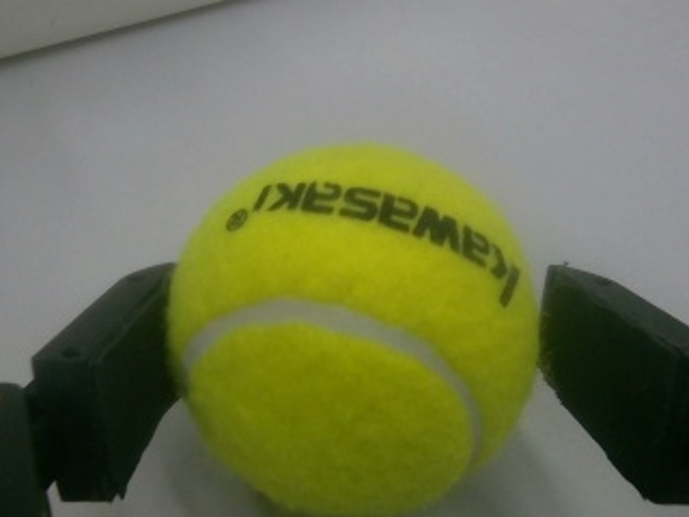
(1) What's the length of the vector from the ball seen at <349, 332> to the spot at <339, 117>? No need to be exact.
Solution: 14 cm or so.
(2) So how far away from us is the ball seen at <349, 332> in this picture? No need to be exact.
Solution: Close to 6 cm.
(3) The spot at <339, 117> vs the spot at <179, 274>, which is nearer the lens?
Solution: The spot at <179, 274> is nearer the lens.
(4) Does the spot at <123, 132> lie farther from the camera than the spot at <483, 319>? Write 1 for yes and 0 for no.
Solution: 1
